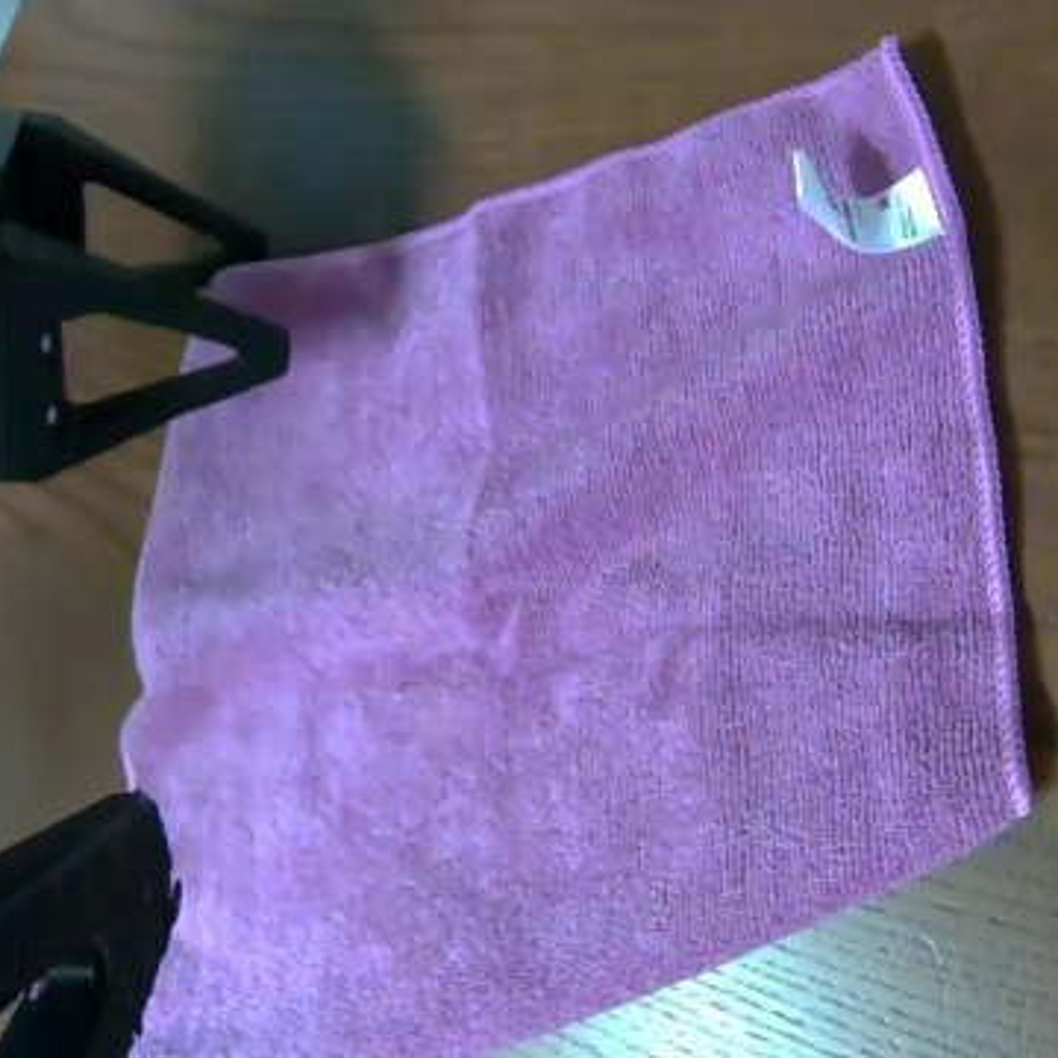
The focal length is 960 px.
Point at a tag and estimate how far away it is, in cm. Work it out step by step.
Location: (874, 210)
Endpoints: (797, 196), (939, 219)
Size in the image = sqrt((939 - 797)^2 + (219 - 196)^2) = 144 px
Physical size ≈ 3.5 cm
Distance = focal length * physical size / size in the image = 960 * 3.5 / 144 = 23.3 cm
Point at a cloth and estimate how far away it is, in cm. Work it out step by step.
Location: (568, 586)
Endpoints: (407, 237), (670, 979)
Size in the image = sqrt((670 - 407)^2 + (979 - 237)^2) = 787 px
Physical size ≈ 22.7 cm
Distance = focal length * physical size / size in the image = 960 * 22.7 / 787 = 27.7 cm
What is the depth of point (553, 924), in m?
0.247
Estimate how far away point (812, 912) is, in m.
0.210
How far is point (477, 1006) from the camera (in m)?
0.259
